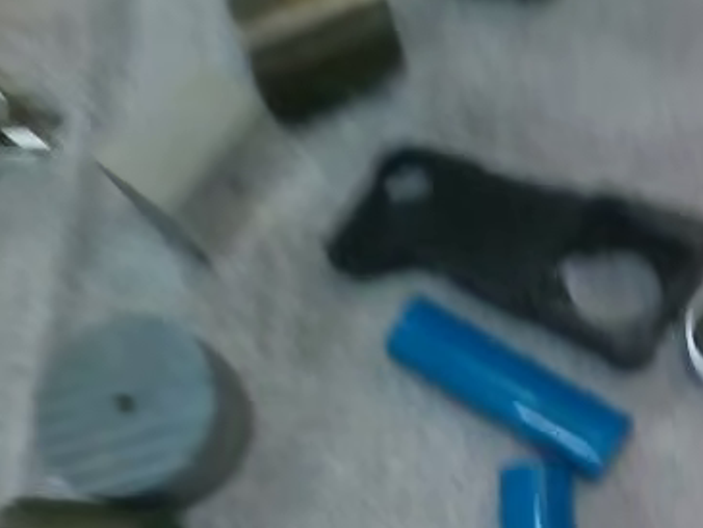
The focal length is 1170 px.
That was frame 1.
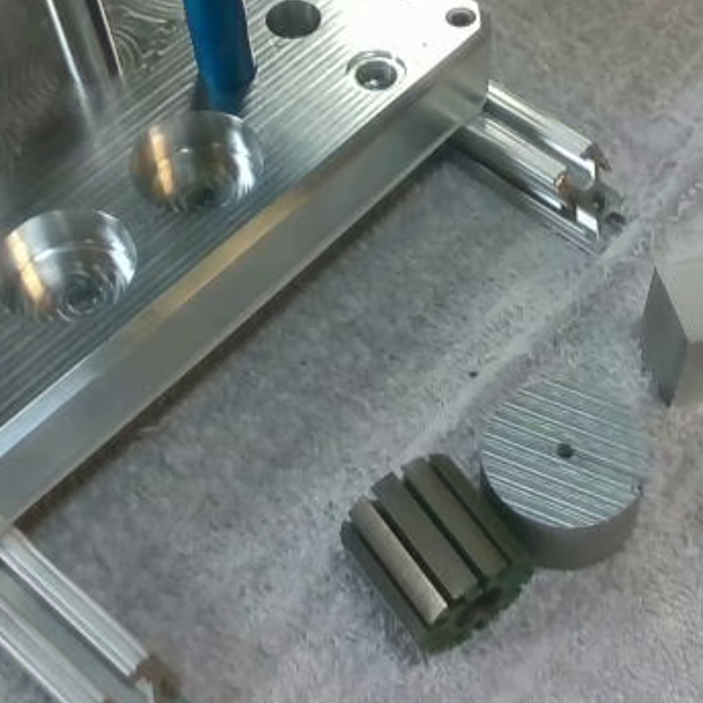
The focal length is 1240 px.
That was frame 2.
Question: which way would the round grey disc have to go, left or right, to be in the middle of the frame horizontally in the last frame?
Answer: Left

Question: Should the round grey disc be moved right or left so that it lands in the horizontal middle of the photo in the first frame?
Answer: Right

